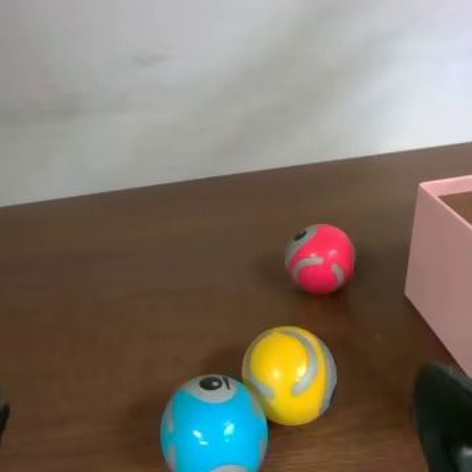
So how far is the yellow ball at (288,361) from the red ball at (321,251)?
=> About 12.4 cm.
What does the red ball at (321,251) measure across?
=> About 5.5 cm.
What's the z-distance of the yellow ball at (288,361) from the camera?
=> About 24.9 cm.
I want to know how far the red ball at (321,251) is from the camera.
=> About 34.8 cm.
